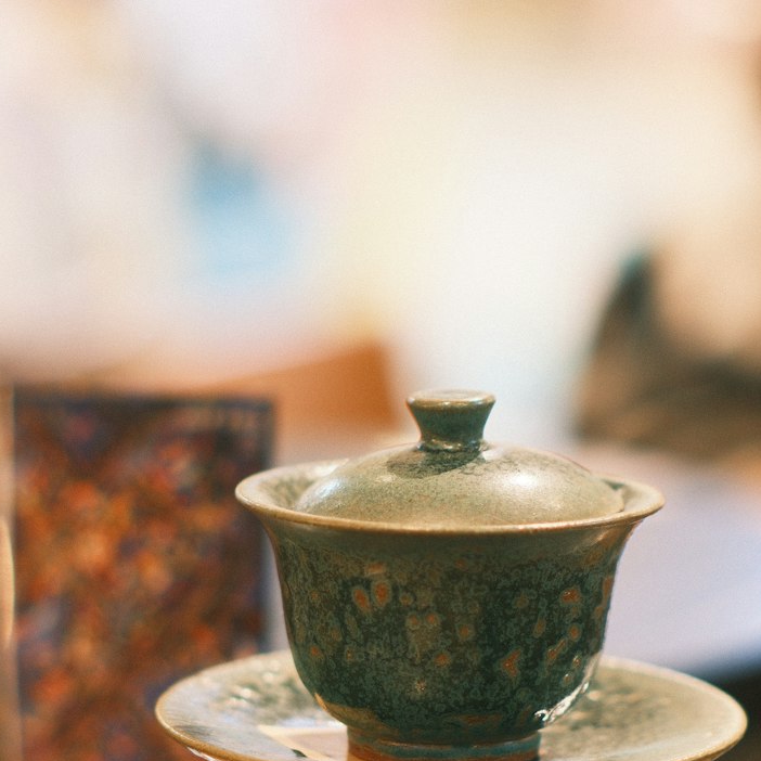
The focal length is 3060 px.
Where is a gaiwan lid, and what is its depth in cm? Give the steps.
Position in the image: (459, 478)
Edge pixels: (306, 488), (621, 491)
Apparent size = sqrt((621 - 306)^2 + (491 - 488)^2) = 315 px
Actual size: about 6.9 cm
Distance from the camera = focal length * actual size / apparent size = 3060 * 6.9 / 315 = 67.0 cm
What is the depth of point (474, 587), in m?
0.653
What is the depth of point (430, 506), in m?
0.657
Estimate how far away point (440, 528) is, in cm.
64.5
